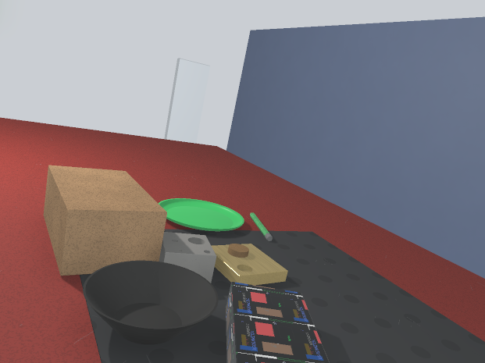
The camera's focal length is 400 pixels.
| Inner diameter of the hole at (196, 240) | 22 millimetres |
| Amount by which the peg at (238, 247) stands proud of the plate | 8 millimetres |
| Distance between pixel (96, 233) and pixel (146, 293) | 86 millimetres |
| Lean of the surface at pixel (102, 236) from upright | 0° |
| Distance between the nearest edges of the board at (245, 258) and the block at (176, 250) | 9 millimetres |
